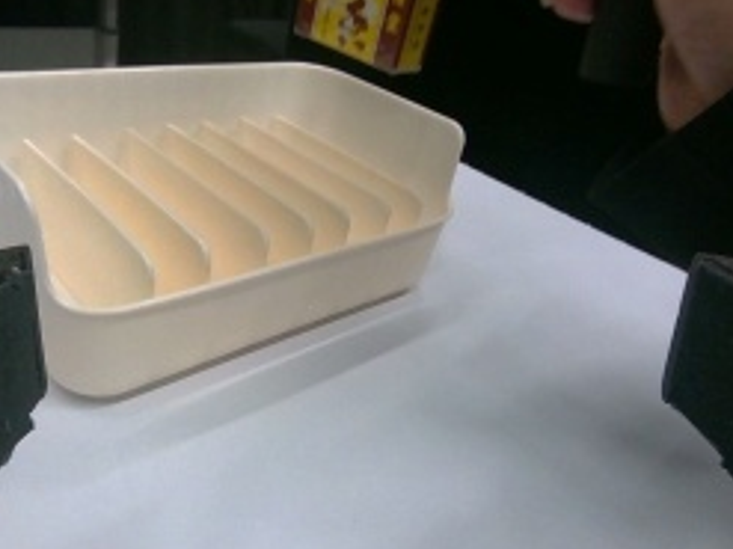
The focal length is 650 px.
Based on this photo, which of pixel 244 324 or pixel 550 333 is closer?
pixel 244 324

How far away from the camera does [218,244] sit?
283 mm

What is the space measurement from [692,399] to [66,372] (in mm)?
212

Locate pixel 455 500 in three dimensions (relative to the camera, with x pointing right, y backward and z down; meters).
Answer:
(0.033, -0.252, 0.085)

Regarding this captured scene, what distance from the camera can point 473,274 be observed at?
1.350 feet

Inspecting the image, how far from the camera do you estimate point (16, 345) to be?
76 millimetres

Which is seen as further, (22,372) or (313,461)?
(313,461)

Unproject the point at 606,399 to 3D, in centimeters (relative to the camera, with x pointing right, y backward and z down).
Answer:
(11.6, -33.2, 6.1)

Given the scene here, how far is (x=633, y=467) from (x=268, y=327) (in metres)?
0.169

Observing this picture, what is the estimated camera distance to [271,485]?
0.236 metres

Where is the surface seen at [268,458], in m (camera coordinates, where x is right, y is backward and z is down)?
(-0.038, -0.245, 0.070)

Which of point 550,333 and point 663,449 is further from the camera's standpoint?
point 550,333

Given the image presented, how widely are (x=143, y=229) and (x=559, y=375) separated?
0.216m

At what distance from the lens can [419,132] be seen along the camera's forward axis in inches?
14.45

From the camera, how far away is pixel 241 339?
281mm

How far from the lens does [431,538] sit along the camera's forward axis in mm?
234

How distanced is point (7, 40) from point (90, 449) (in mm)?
1773

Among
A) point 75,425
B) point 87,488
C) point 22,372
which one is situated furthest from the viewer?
point 75,425

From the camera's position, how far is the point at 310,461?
24.9 cm

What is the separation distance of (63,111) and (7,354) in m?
0.267

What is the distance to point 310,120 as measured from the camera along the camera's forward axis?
415mm

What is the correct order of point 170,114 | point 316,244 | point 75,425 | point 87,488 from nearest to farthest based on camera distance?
point 87,488 → point 75,425 → point 316,244 → point 170,114

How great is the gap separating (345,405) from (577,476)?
99 millimetres
